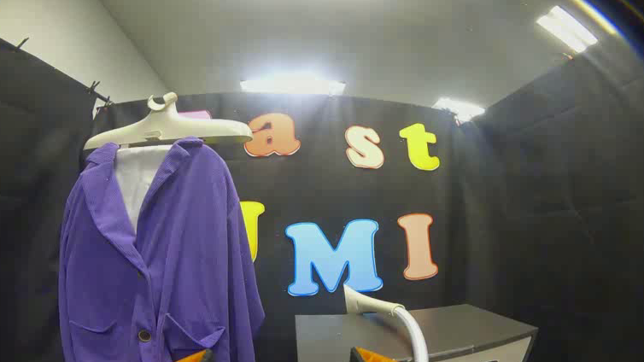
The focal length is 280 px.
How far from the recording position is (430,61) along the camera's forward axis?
2694mm

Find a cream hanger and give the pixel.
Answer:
[166, 125]

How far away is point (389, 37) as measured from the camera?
2484mm

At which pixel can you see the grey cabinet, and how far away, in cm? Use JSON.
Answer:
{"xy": [465, 329], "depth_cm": 46.3}

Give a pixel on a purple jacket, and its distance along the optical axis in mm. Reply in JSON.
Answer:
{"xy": [155, 274], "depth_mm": 345}

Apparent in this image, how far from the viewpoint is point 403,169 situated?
3.920 feet

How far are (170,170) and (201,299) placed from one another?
248 millimetres

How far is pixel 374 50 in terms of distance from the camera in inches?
106.33

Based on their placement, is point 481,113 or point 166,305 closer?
point 166,305

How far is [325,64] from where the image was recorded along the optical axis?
297.6 cm

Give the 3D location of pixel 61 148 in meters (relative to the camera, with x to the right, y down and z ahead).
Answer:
(-1.094, -0.250, 0.822)

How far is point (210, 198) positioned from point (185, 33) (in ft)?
9.851

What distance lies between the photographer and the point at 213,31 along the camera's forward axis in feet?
7.943

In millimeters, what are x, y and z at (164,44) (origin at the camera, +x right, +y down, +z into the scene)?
(-1648, -1913, 2474)

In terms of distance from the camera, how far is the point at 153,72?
9.192 ft

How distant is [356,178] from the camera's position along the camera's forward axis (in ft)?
3.723

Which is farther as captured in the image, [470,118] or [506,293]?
[470,118]

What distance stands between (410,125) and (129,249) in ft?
4.214

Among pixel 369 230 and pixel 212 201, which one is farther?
pixel 369 230

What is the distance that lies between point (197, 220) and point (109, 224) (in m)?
0.154
